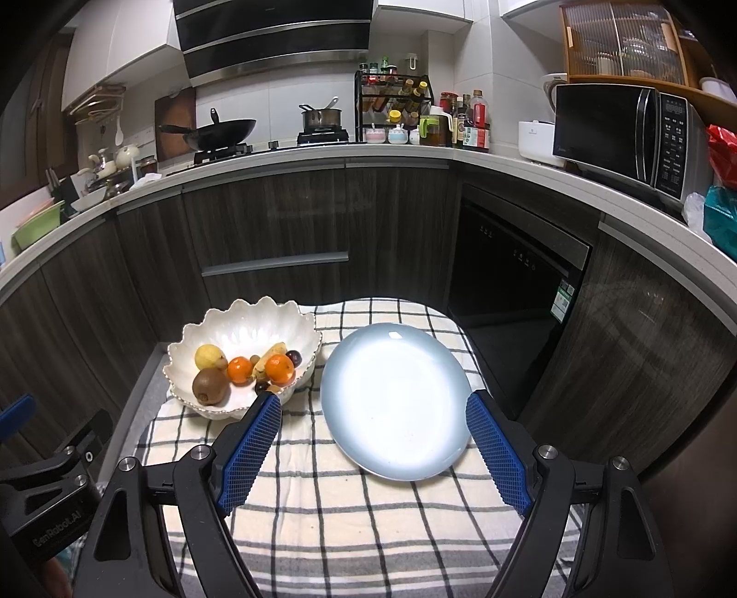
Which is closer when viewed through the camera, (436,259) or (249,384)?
(249,384)

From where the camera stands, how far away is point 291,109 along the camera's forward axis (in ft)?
3.662

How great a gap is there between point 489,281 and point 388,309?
38.2cm

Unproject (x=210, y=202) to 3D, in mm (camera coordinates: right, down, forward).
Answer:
(-575, -403, 830)

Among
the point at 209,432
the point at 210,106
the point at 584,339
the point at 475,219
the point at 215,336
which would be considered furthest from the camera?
the point at 210,106

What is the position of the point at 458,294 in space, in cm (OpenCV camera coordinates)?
(33.2, -8.6, 107.5)

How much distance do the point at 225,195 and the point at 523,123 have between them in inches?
43.52

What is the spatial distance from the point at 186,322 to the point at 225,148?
788 mm

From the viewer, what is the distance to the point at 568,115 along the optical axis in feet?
1.632

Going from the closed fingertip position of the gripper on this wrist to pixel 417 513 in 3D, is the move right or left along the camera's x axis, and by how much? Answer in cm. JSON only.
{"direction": "right", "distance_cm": 5.3}

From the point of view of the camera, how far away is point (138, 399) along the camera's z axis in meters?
0.909

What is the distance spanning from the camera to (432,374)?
47.0cm

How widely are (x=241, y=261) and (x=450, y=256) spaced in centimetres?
81.3

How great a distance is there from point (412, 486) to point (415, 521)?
1.94 inches

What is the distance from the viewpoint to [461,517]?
10.59 inches

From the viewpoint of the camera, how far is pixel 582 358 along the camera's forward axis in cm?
44.6

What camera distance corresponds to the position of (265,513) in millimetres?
273

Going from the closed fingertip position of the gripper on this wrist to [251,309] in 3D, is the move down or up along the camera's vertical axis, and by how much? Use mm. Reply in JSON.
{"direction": "up", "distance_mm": 51}

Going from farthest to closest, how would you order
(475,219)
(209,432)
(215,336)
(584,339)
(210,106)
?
(210,106) > (475,219) > (215,336) > (584,339) > (209,432)

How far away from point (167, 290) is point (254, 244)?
46.7cm

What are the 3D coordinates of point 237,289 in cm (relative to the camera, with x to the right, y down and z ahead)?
(-54.3, -10.7, 104.4)

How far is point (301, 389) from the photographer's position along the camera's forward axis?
1.476 feet

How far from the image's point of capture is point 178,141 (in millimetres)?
1045

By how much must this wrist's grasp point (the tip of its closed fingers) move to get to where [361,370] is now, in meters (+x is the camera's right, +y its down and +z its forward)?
(-0.021, 0.056, 0.354)

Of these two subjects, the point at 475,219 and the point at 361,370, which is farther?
the point at 475,219

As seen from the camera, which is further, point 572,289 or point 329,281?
point 329,281

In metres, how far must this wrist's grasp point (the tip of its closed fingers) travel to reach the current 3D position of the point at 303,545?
0.269
